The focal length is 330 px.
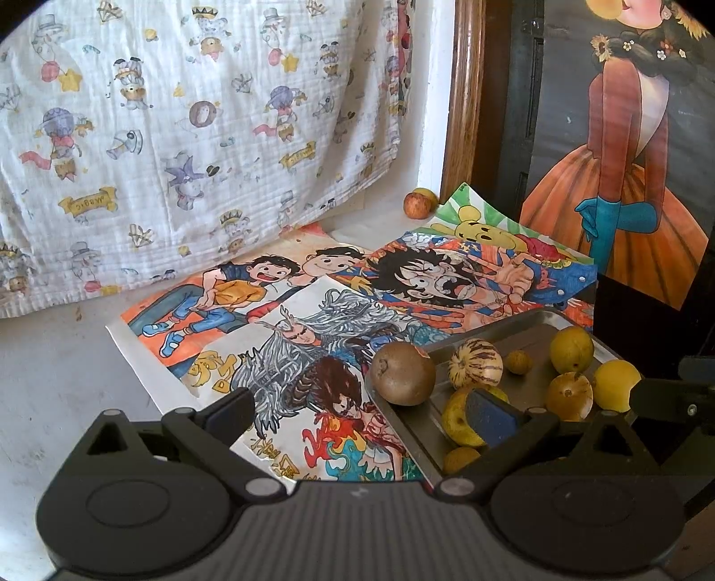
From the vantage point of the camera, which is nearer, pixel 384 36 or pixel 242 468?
pixel 242 468

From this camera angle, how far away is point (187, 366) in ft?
0.98

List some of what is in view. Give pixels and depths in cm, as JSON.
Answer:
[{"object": "painted panel", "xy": [626, 157], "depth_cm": 60.2}, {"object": "tray", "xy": [527, 322], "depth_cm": 39.6}, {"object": "printed white cloth", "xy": [179, 134], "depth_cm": 31.3}]

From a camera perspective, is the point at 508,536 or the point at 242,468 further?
the point at 242,468

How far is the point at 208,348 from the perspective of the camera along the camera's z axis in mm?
324

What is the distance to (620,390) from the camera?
9.66 inches

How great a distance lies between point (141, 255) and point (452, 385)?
1.288 ft

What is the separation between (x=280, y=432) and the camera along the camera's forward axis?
245 millimetres

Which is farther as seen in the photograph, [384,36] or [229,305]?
[384,36]

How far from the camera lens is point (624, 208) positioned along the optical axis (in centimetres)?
66.6

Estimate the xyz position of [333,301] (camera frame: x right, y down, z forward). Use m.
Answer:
(-0.035, -0.012, 0.420)

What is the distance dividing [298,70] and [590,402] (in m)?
0.54

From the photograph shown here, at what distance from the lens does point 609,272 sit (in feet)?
2.52

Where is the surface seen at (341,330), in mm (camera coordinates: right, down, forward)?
(-22, 23, 377)

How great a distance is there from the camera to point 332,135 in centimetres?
49.5

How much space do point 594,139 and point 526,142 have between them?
0.21 m

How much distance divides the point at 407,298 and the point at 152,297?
1.164 feet

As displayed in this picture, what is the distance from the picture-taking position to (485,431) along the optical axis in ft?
0.38
